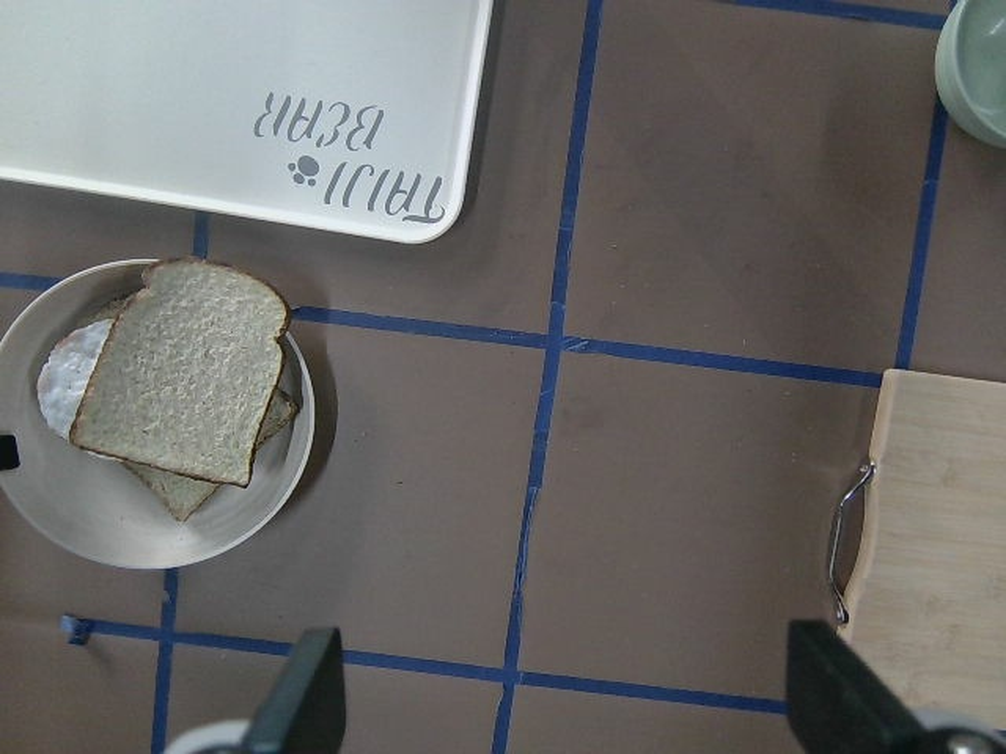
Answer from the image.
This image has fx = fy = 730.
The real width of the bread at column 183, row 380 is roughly 4.1 inches.
